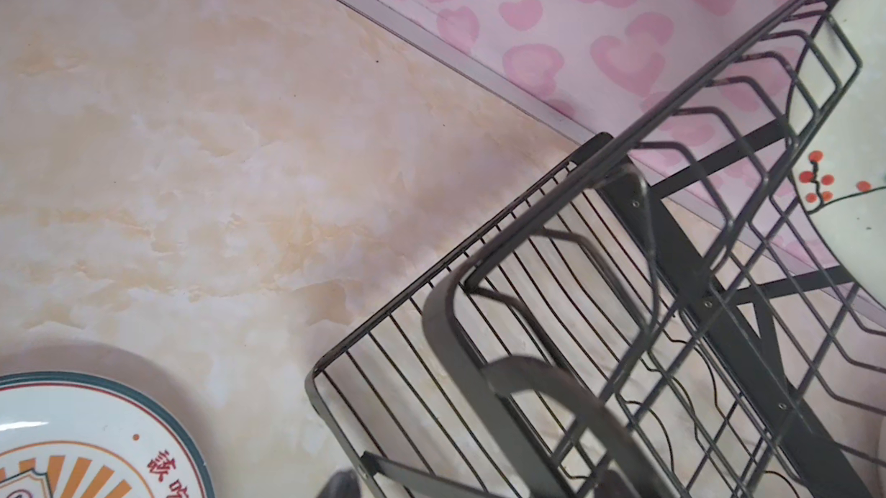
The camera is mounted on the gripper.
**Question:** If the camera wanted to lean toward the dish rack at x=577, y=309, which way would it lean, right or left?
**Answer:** Right

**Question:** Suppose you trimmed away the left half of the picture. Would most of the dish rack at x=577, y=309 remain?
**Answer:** Yes

